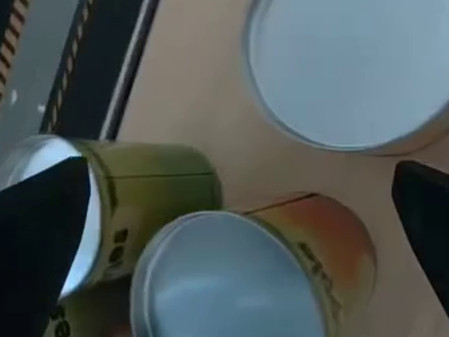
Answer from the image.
Question: Up-down offset from the TCP line to the can lid at column 223, row 292, per the wrist camera in cm? Count up as positive.
Answer: -4.2

Question: For the can lid at column 223, row 292, what's the left/right correction for the gripper in cm? Positive means right.
Answer: -0.7

Question: How much more forward travel do the fingers need to be level with the can lid at column 223, row 292 in cm?
Answer: 0.7

